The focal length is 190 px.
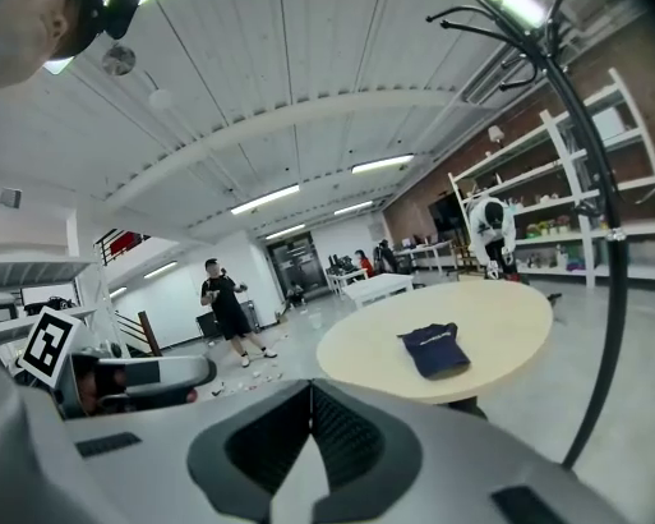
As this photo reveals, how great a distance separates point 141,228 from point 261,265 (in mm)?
2869

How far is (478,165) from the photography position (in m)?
2.496

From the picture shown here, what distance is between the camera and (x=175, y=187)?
2.273m

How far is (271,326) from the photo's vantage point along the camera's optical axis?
4618mm

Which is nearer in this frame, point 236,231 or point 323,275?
point 236,231

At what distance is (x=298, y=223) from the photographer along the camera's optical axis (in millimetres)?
4987

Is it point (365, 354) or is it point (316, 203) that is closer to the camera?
point (365, 354)

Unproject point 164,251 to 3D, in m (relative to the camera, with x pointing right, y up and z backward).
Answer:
(-3.686, 0.340, -3.563)

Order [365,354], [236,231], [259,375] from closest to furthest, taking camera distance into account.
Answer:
[365,354] → [259,375] → [236,231]

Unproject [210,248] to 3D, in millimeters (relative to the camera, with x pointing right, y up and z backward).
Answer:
(-2964, 396, -4424)

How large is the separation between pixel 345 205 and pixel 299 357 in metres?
4.022

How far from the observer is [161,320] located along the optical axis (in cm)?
393.0

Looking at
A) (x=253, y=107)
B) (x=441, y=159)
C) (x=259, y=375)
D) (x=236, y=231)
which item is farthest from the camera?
(x=236, y=231)

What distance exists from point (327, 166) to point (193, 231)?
3151mm

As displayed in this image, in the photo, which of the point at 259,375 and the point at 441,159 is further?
the point at 441,159

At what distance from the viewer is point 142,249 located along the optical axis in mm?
3469

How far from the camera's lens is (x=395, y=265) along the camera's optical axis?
3.882 metres

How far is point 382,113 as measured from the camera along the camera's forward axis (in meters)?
2.442

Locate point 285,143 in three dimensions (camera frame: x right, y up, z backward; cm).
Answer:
(-56.9, 168.6, -252.3)

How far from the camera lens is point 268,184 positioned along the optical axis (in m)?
3.504

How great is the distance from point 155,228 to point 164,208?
0.399 metres

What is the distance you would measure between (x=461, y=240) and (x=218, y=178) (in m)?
4.691

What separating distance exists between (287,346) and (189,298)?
310.5 cm
